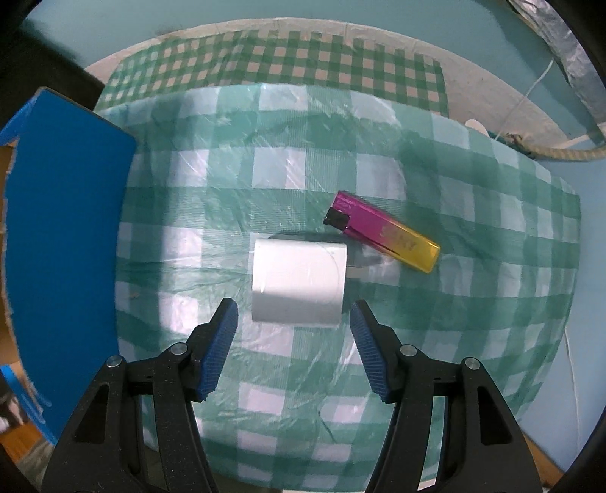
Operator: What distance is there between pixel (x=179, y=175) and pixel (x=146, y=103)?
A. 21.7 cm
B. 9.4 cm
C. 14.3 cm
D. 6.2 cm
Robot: B
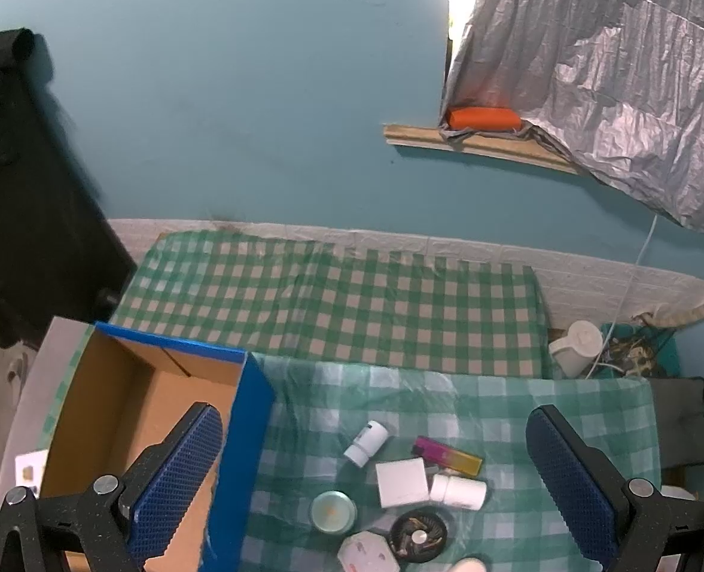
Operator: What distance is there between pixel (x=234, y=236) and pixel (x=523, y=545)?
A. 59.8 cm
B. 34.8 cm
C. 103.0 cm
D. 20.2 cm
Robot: C
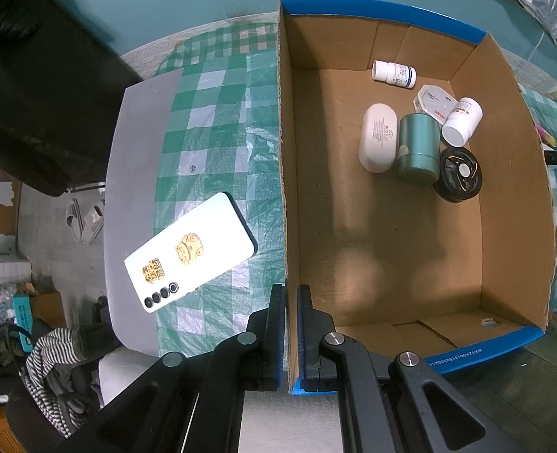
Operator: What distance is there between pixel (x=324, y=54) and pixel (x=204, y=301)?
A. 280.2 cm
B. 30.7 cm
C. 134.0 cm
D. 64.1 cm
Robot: B
